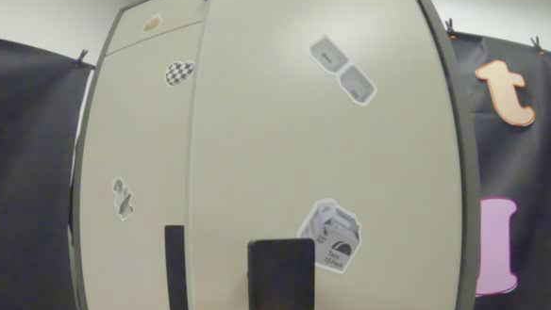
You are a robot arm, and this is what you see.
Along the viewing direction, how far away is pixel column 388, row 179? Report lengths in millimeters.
Estimated at 222 mm.
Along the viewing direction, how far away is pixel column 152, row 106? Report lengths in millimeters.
Estimated at 391 mm.
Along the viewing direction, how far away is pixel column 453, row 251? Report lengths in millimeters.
Estimated at 210 mm.
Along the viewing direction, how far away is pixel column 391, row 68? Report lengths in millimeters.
Estimated at 261 mm.
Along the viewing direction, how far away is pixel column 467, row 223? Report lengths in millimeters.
Estimated at 234 mm.
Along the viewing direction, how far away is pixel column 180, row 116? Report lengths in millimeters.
Estimated at 370 mm.
